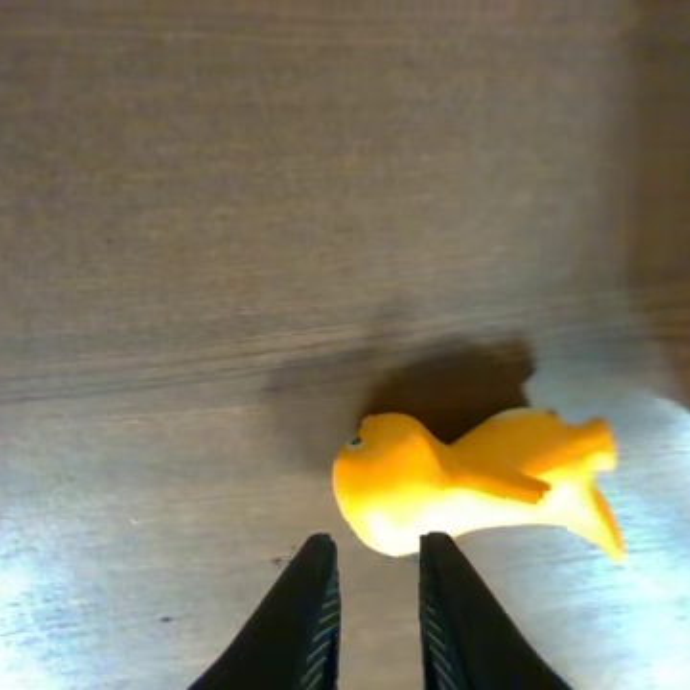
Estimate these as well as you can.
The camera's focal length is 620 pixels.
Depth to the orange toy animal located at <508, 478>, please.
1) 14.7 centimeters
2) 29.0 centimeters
2)
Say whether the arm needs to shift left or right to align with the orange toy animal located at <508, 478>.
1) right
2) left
1)
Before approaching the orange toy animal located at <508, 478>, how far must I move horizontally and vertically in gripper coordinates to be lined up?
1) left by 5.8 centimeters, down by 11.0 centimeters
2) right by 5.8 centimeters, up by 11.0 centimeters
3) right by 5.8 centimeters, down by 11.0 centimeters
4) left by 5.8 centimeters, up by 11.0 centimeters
3)
